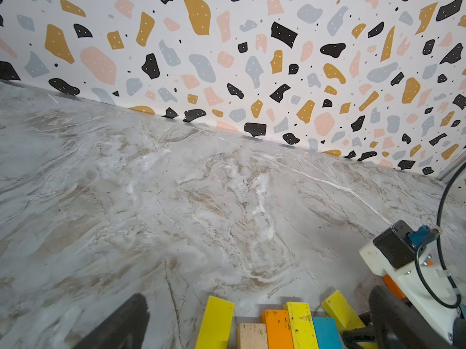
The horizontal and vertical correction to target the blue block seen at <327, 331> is 3.5 in right and 6.6 in down.
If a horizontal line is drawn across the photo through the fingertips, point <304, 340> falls below it.
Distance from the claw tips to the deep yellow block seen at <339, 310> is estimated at 9.0 in.
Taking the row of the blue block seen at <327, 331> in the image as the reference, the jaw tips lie above it.
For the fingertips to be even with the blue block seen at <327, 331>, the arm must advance 3.3 in.
